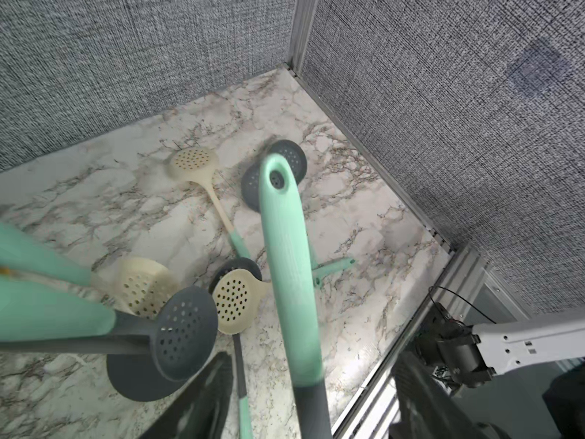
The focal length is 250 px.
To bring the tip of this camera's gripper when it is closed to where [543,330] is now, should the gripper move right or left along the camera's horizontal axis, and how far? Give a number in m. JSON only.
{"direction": "right", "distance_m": 0.346}

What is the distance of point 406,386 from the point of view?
7.9 cm

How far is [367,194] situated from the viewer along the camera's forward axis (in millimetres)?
628

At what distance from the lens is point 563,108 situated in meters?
0.39

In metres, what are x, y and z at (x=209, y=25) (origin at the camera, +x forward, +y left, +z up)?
(0.544, 0.175, 0.388)

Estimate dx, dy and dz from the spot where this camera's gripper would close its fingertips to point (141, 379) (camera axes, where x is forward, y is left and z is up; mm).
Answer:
(299, 240, -180)

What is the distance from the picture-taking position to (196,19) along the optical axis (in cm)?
51.9

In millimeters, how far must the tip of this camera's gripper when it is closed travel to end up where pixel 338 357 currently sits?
433

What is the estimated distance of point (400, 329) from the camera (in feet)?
1.70

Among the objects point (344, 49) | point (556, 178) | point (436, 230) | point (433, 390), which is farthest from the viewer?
point (436, 230)

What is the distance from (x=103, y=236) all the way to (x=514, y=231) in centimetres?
86.7

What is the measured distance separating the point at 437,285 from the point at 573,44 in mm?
468

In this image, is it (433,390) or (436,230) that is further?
(436,230)

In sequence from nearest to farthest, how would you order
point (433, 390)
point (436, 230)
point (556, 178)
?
point (433, 390), point (556, 178), point (436, 230)

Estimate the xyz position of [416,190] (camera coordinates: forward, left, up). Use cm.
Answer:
(69.1, -36.5, 8.0)

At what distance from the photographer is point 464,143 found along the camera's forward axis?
0.53 meters

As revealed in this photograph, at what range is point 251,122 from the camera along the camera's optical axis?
0.63 m

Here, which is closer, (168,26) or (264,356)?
(264,356)

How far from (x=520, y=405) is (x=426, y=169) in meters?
0.56

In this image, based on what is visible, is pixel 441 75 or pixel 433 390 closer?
pixel 433 390

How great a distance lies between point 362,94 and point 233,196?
0.44 m

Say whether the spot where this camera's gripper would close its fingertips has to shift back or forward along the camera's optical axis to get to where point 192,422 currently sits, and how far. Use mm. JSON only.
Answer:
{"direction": "back", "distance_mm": 28}

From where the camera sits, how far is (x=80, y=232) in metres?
0.45

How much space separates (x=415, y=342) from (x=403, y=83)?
21.69 inches

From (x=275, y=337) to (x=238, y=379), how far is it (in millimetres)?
86

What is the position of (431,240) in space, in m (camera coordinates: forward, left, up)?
(0.624, -0.369, -0.052)

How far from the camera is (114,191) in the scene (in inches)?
19.37
